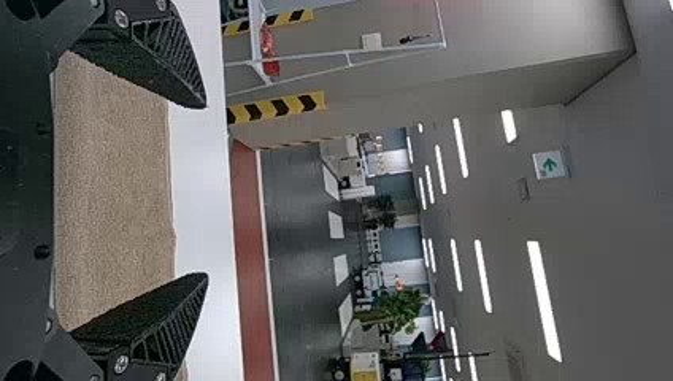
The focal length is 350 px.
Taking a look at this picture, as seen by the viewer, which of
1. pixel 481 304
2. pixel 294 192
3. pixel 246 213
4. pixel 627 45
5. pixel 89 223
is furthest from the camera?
pixel 481 304

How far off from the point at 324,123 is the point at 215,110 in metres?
2.045

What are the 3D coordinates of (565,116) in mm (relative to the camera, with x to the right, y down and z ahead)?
(1886, -609, 2875)

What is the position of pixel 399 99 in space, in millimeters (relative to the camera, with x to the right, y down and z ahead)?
(396, -619, 2372)

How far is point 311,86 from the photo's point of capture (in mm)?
2295

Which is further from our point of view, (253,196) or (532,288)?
(532,288)

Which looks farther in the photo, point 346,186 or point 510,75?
point 346,186

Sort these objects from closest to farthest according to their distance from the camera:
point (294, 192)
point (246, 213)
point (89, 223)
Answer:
point (89, 223) → point (246, 213) → point (294, 192)

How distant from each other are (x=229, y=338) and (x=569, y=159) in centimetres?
319.4

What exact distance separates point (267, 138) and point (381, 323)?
702.9 cm

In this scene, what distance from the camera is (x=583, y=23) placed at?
209.2 centimetres

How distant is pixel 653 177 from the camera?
2053 mm

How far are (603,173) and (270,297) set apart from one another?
288.3 cm

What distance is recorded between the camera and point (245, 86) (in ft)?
7.590

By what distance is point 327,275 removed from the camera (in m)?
6.024

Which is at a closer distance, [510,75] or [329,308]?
[510,75]

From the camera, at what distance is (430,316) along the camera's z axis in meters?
11.090

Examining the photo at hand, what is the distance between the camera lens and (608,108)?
233.7 centimetres

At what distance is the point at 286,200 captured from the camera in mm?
4196

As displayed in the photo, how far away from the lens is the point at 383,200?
11.639 metres

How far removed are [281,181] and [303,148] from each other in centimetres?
160.7

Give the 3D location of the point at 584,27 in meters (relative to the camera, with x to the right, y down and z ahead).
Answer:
(1.488, -0.987, 2.088)

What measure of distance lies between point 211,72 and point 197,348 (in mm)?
481
